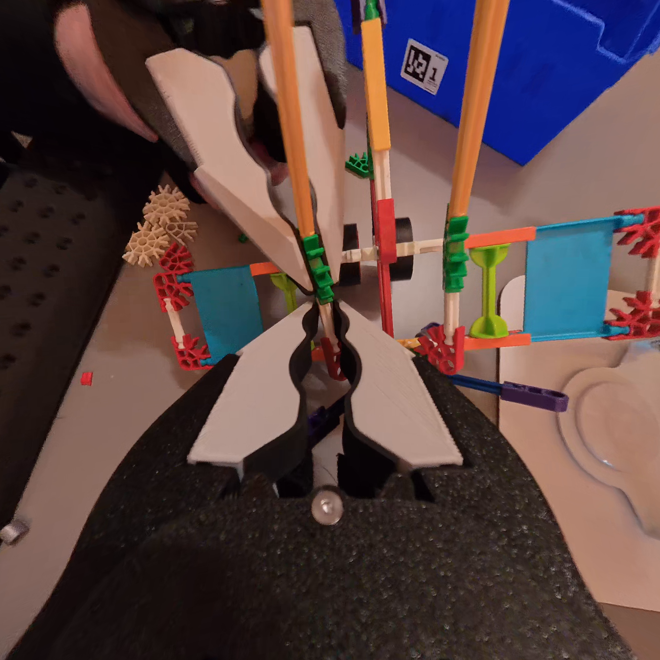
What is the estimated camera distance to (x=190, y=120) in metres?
0.104

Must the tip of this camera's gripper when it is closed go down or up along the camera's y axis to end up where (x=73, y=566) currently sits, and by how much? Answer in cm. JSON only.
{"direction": "down", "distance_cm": 5.5}

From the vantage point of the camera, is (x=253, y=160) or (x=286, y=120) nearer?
(x=286, y=120)

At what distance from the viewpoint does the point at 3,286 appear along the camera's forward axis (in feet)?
0.617

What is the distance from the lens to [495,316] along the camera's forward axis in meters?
0.135

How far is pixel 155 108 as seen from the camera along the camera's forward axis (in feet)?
0.333

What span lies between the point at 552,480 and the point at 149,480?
0.826 feet

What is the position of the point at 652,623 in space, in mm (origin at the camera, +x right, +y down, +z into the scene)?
(211, 192, 181)

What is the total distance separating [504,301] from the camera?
231 mm

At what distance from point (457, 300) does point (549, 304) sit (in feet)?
0.176

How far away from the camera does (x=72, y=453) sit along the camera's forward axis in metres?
0.184

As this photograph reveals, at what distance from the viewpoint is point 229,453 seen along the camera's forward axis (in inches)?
2.52

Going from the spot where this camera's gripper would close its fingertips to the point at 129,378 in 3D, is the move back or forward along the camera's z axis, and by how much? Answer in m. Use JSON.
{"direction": "forward", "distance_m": 0.046}

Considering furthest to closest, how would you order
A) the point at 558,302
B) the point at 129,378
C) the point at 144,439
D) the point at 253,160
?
the point at 129,378 > the point at 558,302 > the point at 253,160 > the point at 144,439

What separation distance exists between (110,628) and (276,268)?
12.1 cm

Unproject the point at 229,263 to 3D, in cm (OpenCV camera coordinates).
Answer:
(-8.2, -5.4, 22.7)

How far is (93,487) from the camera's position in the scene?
7.09 inches

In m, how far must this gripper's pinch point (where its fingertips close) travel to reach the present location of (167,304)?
0.091

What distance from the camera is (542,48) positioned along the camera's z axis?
19.6 cm

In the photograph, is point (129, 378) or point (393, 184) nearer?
point (129, 378)

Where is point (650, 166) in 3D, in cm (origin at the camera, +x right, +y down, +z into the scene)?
(32.7, -16.7, 28.3)

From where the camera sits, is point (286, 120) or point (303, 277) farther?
point (303, 277)

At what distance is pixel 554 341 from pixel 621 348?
0.057m

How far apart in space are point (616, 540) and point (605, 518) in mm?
14

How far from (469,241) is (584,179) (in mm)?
264

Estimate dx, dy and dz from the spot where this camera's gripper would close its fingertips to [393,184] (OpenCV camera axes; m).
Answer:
(0.058, -0.120, 0.105)

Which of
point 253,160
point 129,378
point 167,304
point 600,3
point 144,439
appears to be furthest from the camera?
point 600,3
